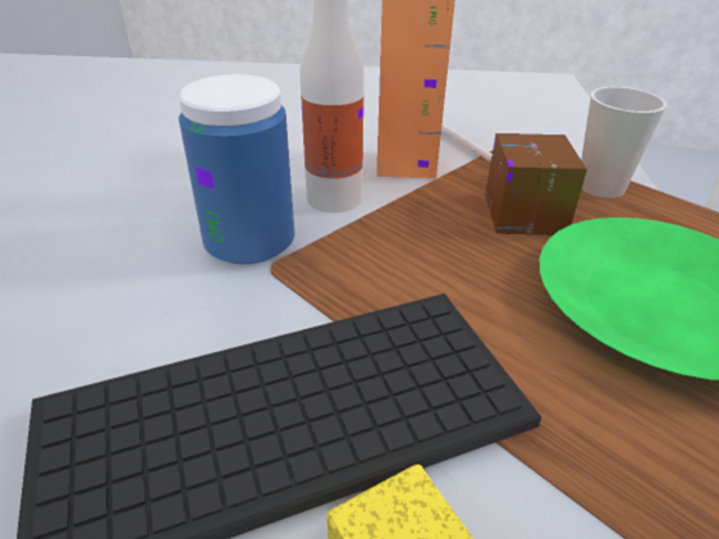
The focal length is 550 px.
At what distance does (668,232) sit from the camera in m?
0.504

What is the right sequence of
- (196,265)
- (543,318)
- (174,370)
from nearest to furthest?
(174,370)
(543,318)
(196,265)

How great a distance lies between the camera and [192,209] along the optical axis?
56.8cm

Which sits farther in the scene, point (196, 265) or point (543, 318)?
point (196, 265)

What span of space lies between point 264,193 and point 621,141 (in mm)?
361

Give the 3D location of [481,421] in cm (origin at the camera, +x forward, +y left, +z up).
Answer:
(34.4, -7.6, -9.5)

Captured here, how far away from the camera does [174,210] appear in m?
0.566

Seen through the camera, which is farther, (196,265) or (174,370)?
(196,265)

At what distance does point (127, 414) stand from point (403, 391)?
17.4cm

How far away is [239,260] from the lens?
48.2cm

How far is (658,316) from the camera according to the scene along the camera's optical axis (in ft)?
1.432

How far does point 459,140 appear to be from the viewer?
69.3 centimetres

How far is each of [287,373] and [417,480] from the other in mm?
121

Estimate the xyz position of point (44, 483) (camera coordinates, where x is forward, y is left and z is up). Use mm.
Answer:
(306, 174, -118)

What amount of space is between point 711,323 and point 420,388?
0.821ft

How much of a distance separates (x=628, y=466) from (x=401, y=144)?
1.272ft

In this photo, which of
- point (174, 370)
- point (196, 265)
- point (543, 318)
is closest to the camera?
point (174, 370)

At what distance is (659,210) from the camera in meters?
0.573

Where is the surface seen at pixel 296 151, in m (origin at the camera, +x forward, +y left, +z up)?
(0.678, 0.079, 0.146)

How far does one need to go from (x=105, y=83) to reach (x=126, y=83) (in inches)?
1.25

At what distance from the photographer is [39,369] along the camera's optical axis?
15.54 inches

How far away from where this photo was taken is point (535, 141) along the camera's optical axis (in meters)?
0.532
